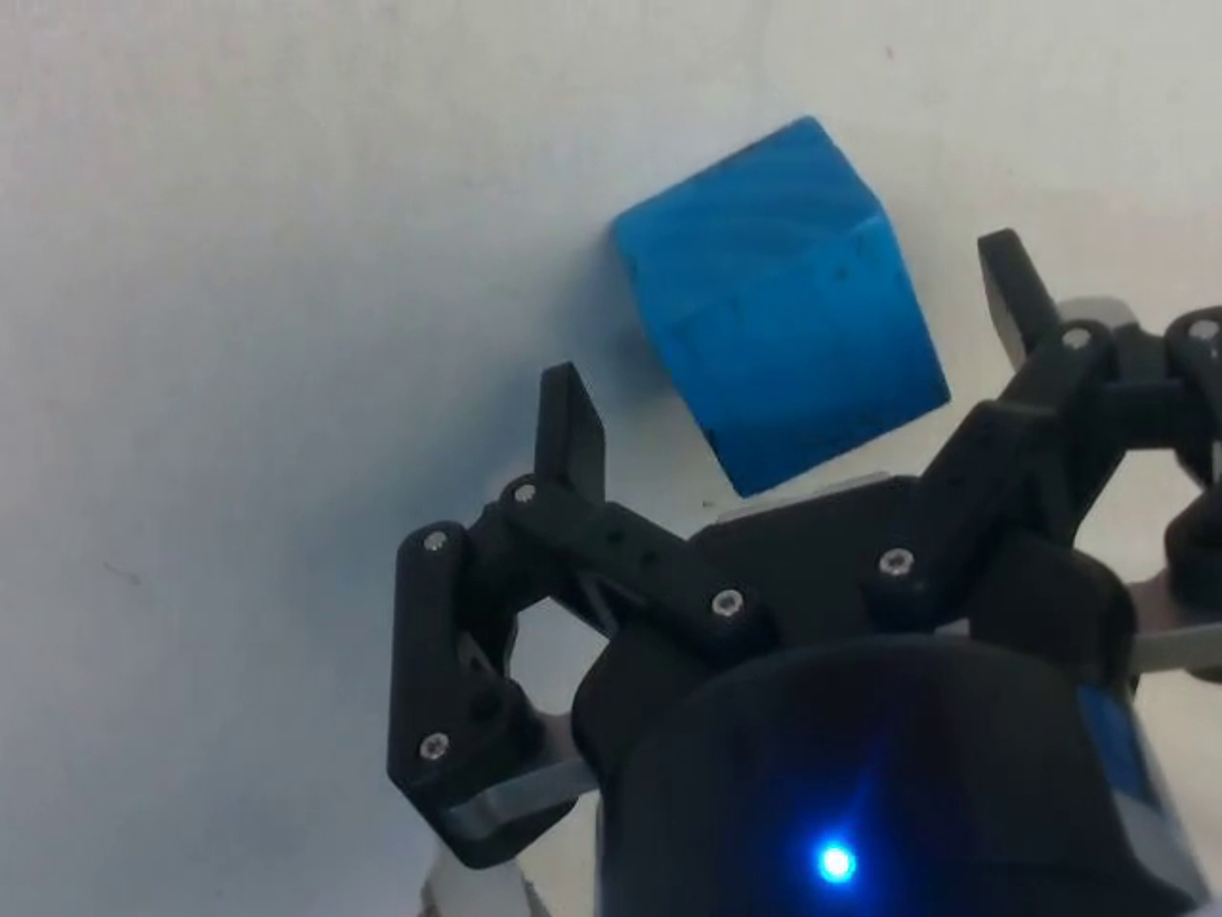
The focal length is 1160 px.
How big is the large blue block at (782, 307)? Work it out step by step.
True span ≈ 6.8 cm
Endpoints: (712, 166), (853, 448)
Apparent span = √((853 - 712)² + (448 - 166)²) = 315 px
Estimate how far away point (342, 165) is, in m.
0.238
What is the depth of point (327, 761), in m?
0.348
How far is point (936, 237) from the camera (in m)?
0.275
